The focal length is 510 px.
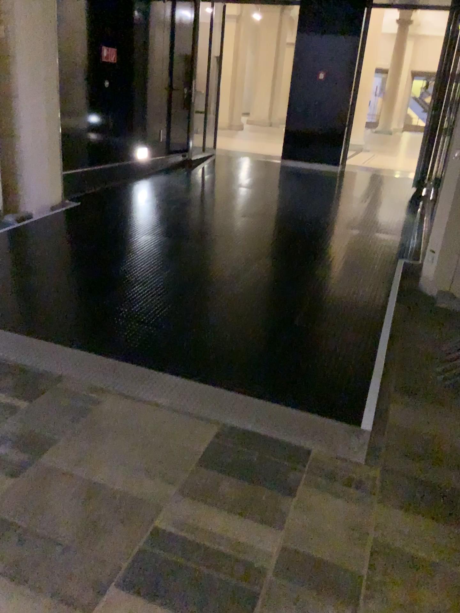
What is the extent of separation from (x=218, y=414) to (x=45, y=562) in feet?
3.50

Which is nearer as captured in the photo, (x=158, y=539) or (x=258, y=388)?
(x=158, y=539)

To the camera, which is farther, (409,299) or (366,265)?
(366,265)

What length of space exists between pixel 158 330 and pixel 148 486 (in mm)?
1354

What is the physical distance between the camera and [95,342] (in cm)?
311

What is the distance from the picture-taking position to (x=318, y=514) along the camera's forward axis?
199cm

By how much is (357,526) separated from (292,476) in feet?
1.11

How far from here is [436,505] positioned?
2.09 m

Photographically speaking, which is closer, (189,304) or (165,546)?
(165,546)

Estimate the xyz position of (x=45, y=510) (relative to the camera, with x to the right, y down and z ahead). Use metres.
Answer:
(-0.68, 0.78, 1.90)

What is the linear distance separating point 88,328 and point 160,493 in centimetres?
150

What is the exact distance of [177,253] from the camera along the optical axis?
14.6 ft

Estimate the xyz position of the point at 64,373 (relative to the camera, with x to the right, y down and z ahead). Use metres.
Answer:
(-0.90, 0.40, 2.79)

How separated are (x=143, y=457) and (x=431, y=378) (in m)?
1.83

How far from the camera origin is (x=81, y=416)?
2449 millimetres

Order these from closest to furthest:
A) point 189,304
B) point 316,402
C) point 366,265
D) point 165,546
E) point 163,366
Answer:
point 165,546 < point 316,402 < point 163,366 < point 189,304 < point 366,265

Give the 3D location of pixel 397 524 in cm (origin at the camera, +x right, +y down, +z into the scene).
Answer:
(65, 87, 198)

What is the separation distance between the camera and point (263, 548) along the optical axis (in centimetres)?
181

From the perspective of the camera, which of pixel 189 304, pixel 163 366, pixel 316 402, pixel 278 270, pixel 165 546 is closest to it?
pixel 165 546

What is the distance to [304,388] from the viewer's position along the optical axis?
2.81 m

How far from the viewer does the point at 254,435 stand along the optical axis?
2.41 meters

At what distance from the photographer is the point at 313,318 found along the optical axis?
11.8 ft

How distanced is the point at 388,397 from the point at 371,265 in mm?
2047
